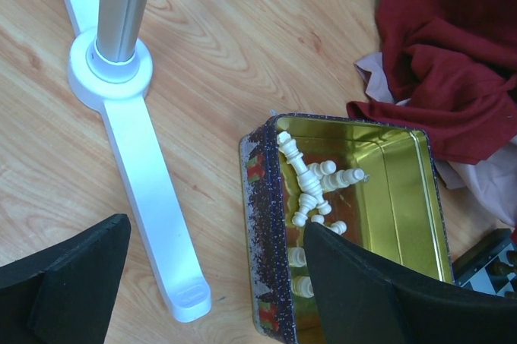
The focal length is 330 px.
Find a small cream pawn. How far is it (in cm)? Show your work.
Location: (309, 201)
Endpoints: (299, 226), (310, 195)
Span in pixels = √((310 − 299)² + (226 − 195)²) = 33 px
Physical span ≈ 2.8 cm
Depth = focal length × physical span / span in pixels = 330 × 2.8 / 33 = 28.0 cm
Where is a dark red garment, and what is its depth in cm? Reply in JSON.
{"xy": [456, 43], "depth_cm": 31.7}
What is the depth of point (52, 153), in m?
0.229
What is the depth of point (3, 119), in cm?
22.1
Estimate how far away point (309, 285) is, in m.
0.269
